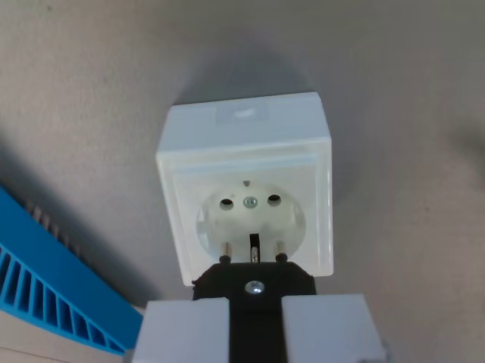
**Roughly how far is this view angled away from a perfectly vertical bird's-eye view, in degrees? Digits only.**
29

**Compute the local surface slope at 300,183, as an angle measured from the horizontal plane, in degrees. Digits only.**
3

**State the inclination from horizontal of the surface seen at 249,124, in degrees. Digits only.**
89

